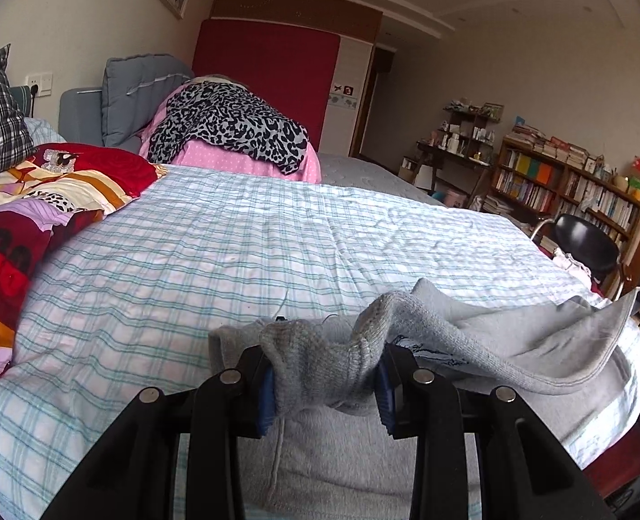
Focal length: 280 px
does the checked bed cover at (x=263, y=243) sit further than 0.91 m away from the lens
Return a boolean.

false

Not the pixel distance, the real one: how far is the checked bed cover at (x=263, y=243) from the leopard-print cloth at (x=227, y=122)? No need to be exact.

about 0.78 m

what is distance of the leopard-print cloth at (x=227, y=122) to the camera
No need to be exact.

about 0.98 m

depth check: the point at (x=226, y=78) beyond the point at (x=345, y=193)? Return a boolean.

true

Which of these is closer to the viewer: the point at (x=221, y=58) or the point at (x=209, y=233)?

the point at (x=209, y=233)

